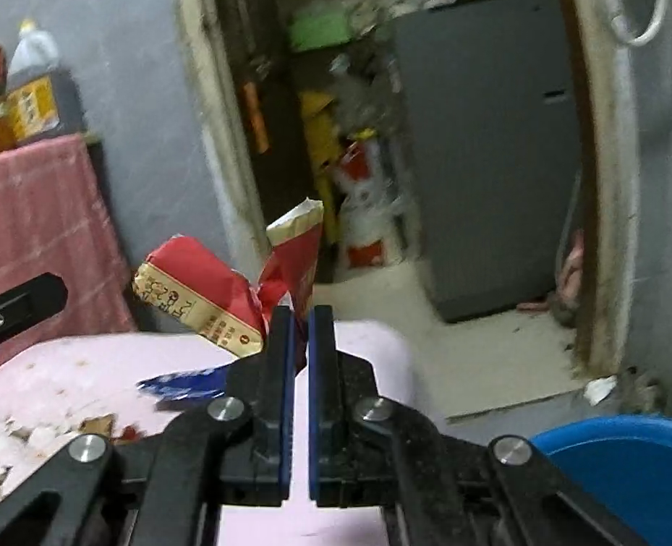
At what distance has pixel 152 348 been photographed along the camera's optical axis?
1.430 ft

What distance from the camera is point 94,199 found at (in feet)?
2.191

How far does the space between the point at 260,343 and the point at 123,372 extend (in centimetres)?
34.0

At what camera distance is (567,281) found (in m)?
1.088

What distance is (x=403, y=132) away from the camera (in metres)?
1.136

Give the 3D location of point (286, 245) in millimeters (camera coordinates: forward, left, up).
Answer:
(119, 13, 7)

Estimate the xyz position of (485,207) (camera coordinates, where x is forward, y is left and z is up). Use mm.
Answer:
(1088, -387, 158)

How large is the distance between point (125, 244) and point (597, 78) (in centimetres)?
93.5

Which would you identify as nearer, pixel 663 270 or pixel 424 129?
pixel 663 270

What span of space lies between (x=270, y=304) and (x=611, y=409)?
37.27 inches

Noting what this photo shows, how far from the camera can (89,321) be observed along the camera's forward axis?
62.8 cm

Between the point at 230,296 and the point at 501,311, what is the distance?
123.9 centimetres

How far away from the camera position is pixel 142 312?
0.835 m

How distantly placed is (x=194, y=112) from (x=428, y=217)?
2.127ft

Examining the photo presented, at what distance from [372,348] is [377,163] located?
1348 millimetres

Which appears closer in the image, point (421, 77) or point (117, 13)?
point (117, 13)

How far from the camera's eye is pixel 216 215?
2.503 ft

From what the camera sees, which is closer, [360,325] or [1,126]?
[360,325]

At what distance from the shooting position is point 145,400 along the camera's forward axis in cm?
35.6

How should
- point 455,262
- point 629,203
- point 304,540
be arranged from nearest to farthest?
1. point 304,540
2. point 629,203
3. point 455,262

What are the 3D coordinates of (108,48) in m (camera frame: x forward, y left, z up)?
(0.635, 0.400, 0.388)

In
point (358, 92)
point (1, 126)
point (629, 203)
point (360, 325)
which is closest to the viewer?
point (360, 325)

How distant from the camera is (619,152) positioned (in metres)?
0.661
